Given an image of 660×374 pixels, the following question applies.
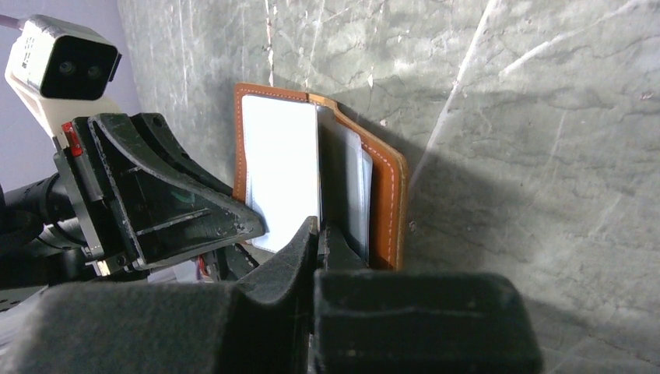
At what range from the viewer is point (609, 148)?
0.263ft

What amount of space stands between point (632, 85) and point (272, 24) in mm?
164

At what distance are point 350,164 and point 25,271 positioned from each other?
28.4 cm

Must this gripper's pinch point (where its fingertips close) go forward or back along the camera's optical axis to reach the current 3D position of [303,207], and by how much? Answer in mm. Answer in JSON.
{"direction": "forward", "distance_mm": 29}

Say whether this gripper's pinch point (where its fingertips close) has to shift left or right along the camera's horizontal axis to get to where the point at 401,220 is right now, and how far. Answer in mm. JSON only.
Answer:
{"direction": "right", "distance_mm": 31}

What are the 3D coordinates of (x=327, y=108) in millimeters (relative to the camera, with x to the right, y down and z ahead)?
(-4, -35, 157)

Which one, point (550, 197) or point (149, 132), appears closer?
point (550, 197)

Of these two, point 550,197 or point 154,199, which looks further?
point 154,199

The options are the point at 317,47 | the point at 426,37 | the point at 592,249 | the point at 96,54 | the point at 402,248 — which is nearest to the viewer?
the point at 592,249

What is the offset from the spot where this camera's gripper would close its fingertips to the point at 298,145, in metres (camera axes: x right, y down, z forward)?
(-0.013, -0.039, 0.020)

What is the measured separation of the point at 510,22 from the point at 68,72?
0.792 ft

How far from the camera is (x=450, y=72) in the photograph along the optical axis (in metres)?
0.108

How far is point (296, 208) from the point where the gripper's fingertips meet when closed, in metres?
0.038

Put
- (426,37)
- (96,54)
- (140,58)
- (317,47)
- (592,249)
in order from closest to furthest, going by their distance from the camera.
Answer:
(592,249)
(426,37)
(317,47)
(96,54)
(140,58)

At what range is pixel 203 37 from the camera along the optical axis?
0.895ft

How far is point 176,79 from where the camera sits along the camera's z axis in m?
0.366

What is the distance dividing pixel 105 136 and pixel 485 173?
8.54 inches

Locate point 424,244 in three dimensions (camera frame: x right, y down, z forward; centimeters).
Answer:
(3.5, 2.4, 13.5)

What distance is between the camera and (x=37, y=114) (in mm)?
202

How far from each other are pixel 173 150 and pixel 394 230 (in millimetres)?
177

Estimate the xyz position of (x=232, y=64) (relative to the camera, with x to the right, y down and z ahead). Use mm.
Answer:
(-74, -86, 241)

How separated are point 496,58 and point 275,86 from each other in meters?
0.133

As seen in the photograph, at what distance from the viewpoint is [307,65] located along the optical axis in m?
0.169

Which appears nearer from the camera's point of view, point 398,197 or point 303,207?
point 398,197

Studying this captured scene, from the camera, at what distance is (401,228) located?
0.131 meters

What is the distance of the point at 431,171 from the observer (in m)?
0.124

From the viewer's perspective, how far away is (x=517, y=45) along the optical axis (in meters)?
0.091
